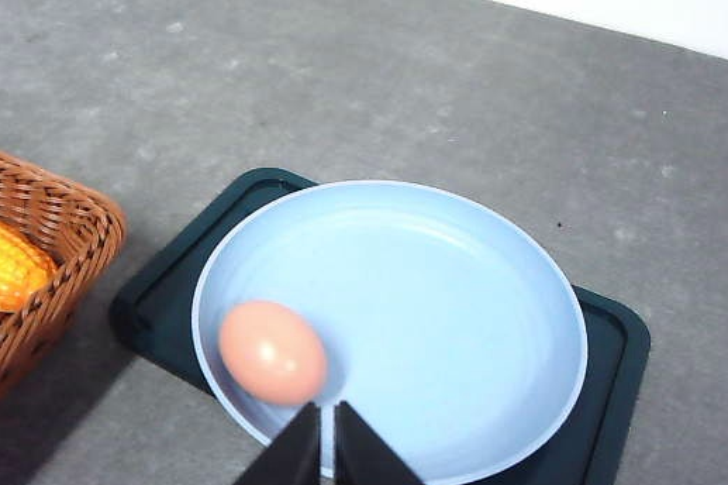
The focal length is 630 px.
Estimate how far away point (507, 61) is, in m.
0.556
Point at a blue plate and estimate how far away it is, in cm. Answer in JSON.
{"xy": [448, 322], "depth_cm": 34.9}
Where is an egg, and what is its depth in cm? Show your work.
Pixel: (273, 353)
Endpoints: (220, 352), (324, 352)
Size in pixels = 324 - 220 = 104 px
Real size ≈ 4.9 cm
Depth = focal length · real size / size in pixels = 630 · 4.9 / 104 = 29.7 cm
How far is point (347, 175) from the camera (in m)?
0.447
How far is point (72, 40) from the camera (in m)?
0.554
